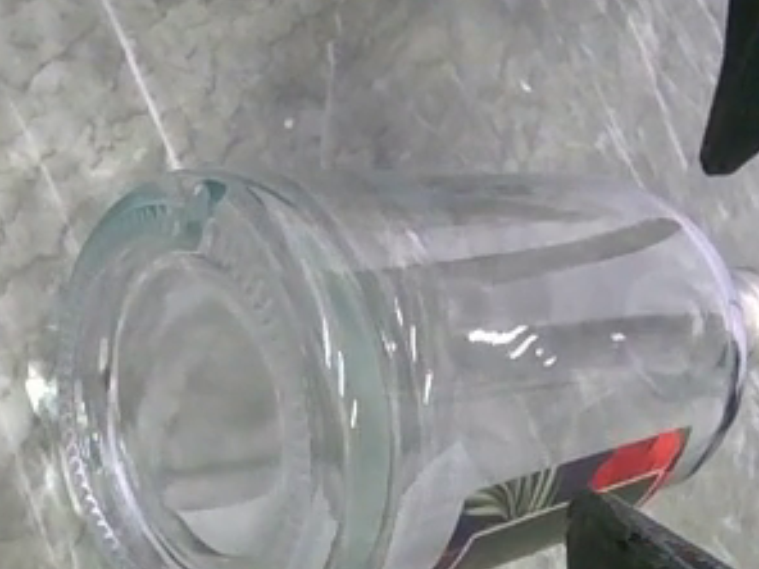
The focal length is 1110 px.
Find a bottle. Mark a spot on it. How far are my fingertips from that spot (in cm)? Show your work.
Where the fingertips would meet: at (262, 508), depth: about 14.9 cm
Bottle: at (380, 357), depth: about 18.9 cm
Ahead = object depth - fingertip depth = 18.9 - 14.9 = 4.0 cm
Right of the fingertips: about 1.9 cm
Down from the fingertips: about -2.1 cm
Distance = sqrt(ahead^2 + right^2 + down^2) = sqrt(4.0^2 + 1.9^2 + (-2.1)^2) = 4.9 cm
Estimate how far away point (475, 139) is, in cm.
39.4
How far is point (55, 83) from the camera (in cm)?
28.8
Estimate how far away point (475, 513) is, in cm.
20.6
